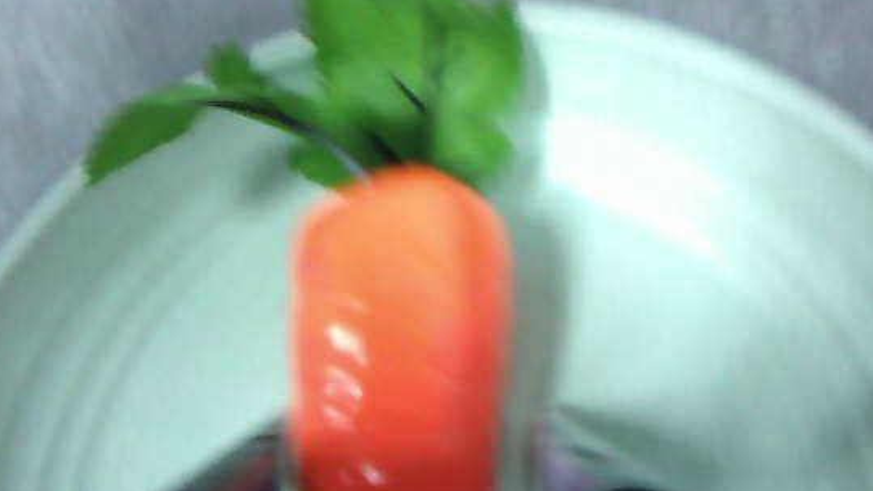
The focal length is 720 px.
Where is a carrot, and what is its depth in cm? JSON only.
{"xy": [403, 272], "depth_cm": 11.3}
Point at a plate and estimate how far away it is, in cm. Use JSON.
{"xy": [714, 227], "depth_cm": 14.4}
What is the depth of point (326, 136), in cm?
13.3
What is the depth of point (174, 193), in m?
0.178
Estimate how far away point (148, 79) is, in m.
0.191
